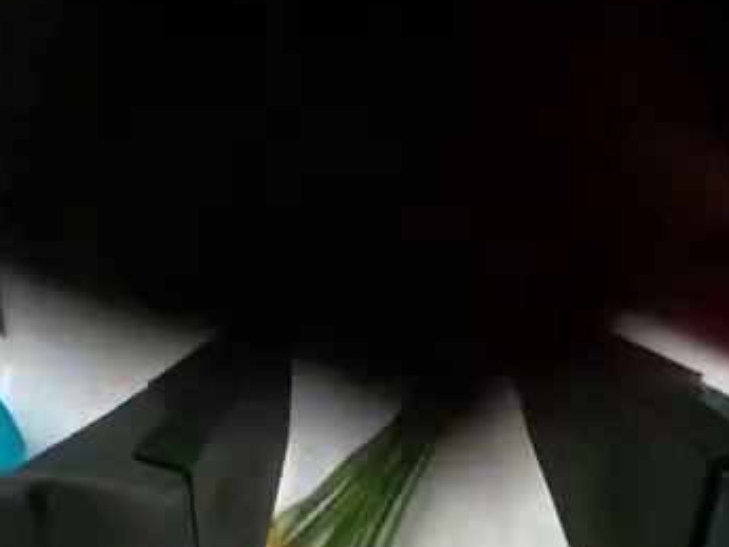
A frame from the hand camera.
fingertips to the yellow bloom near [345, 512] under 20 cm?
No
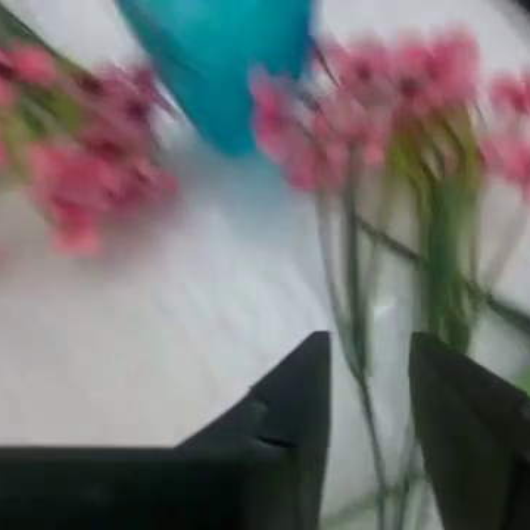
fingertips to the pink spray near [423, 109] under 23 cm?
Yes
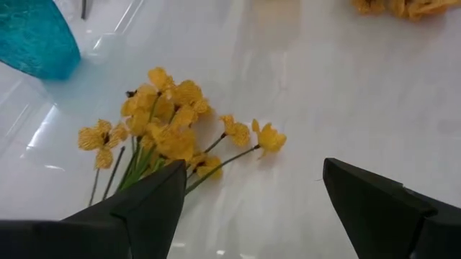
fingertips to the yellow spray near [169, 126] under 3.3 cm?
No
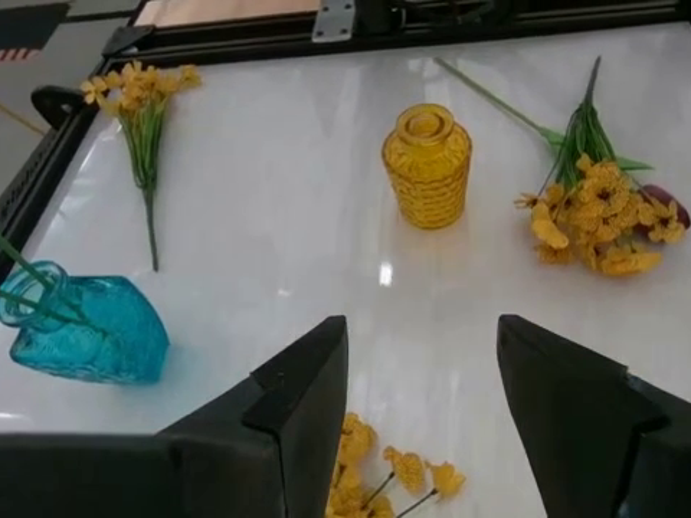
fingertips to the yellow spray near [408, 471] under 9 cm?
No
